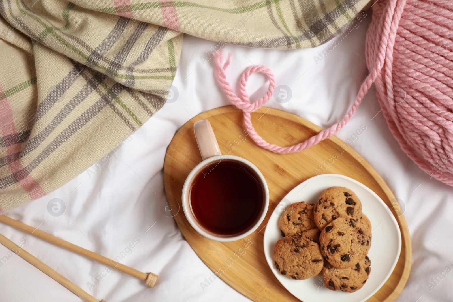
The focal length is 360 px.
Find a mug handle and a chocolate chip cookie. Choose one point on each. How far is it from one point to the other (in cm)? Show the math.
Mug handle: pixel (206, 139), depth ~ 36.1 cm
Chocolate chip cookie: pixel (344, 242), depth ~ 36.0 cm
Gap in the image plane ~ 17.1 cm
Depth gap = 36.1 - 36.0 = 0.1 cm
Total distance = sqrt(gap in the image plane**2 + depth gap**2) = sqrt(17.1**2 + 0.1**2) = 17.1 cm
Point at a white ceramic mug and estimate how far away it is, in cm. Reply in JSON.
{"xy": [210, 160], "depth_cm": 34.9}
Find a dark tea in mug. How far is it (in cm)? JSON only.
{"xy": [227, 197], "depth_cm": 37.7}
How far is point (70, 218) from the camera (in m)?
0.41
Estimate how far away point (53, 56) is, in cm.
37.0
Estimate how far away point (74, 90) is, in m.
0.38
